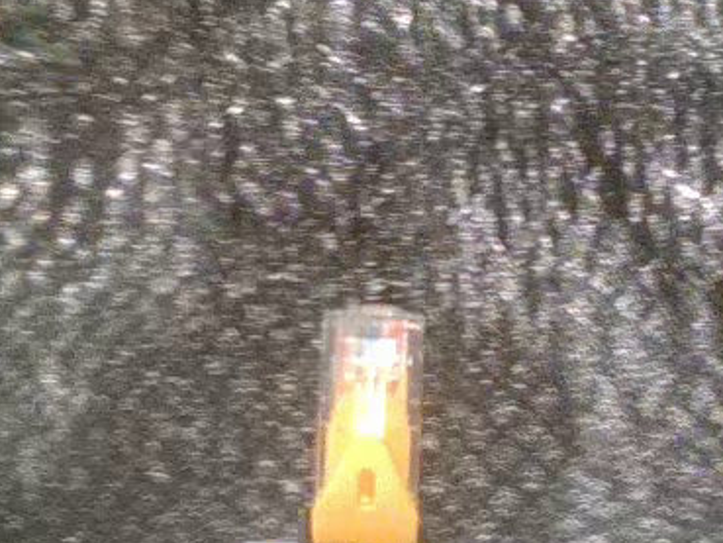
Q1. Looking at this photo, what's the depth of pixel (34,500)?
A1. About 0.311 m.

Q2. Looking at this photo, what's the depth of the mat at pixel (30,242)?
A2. About 0.315 m.

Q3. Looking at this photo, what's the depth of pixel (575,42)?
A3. About 0.315 m.

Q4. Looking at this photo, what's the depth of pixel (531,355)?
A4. About 0.314 m.

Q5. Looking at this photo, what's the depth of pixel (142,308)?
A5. About 0.315 m.

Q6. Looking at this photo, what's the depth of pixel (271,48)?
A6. About 0.317 m.

